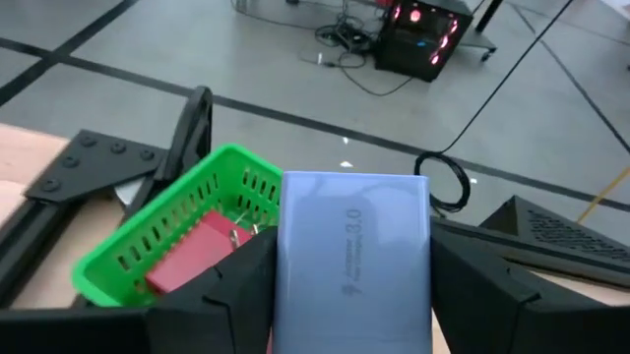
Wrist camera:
Suppose someone mistakenly exchanged the positions of the red block at pixel (x=192, y=255) and the light-blue block at pixel (x=353, y=247). Would the light-blue block at pixel (x=353, y=247) end up on the left or right of the red block at pixel (x=192, y=255) from this camera's view?
A) left B) right
A
If the left side of the image is trimmed away right up to the gripper, is the red block at pixel (x=192, y=255) removed?
A) yes B) no
A
